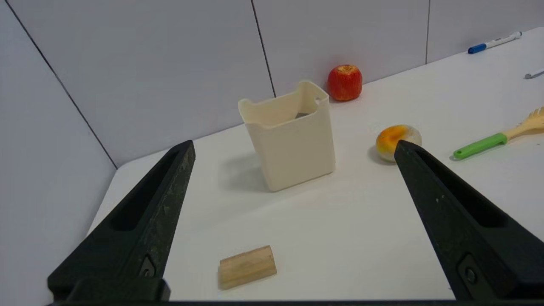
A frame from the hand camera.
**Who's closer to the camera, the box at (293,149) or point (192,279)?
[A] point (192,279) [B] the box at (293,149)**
A

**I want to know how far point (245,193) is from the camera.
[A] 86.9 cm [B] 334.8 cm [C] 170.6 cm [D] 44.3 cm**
D

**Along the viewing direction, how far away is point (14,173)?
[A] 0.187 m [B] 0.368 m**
B

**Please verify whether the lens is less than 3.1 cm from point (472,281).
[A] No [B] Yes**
A

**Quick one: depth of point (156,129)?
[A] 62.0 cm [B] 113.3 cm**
A

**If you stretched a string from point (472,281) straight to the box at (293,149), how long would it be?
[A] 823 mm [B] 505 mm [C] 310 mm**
C

